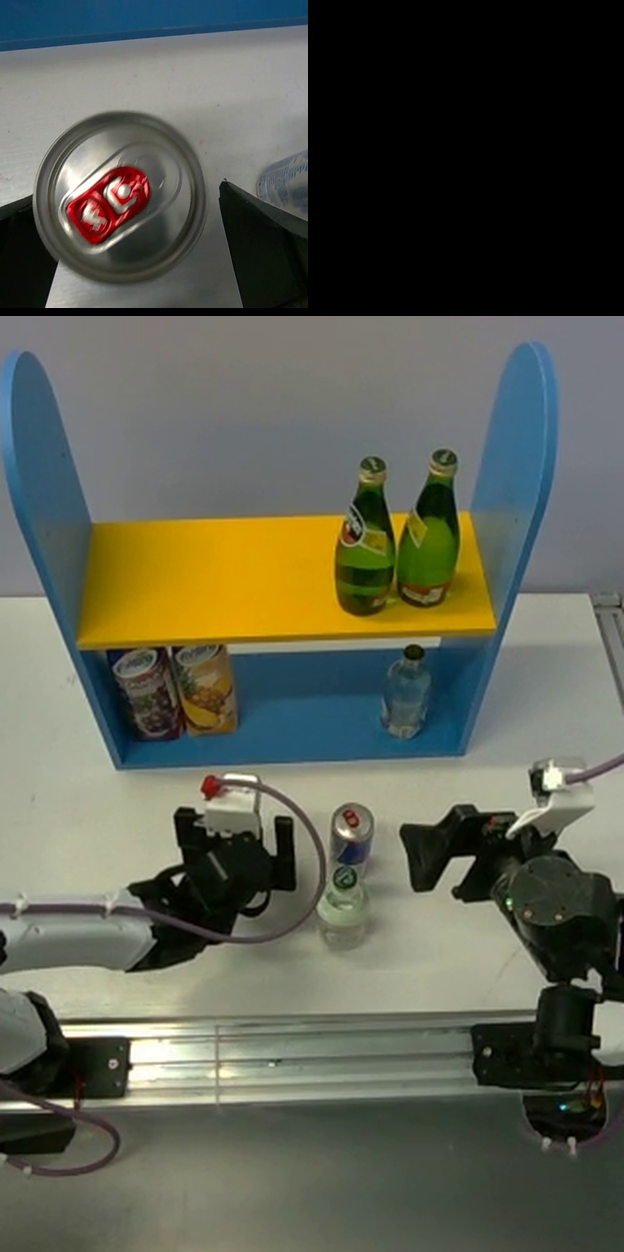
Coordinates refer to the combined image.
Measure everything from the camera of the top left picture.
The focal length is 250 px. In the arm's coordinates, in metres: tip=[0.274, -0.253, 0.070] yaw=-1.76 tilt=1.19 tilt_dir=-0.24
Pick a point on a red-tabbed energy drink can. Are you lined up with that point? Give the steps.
Red-tabbed energy drink can: at (120, 196)
Where the gripper would land if it went straight down: (146, 185)
Gap right in the picture ≈ -0.015 m
Gap up in the picture ≈ -0.017 m
Picture right, in the arm's axes = (cos(yaw), sin(yaw)) = (cos(-1.76), sin(-1.76)) = (-0.188, -0.982)
Picture up, in the arm's axes = (-sin(yaw), cos(yaw)) = (0.982, -0.188)
Move = gap right · picture right + gap up · picture up = -0.015 · (-0.188, -0.982) + (-0.017) · (0.982, -0.188) = (-0.014, 0.018) m
Target = tip + move = (0.274, -0.253) + (-0.014, 0.018) = (0.260, -0.235) m
Length of the move = √((-0.014)² + 0.018²) = 0.023 m
Lined up (within 0.02 m)? 0.023 ≥ 0.02, so no
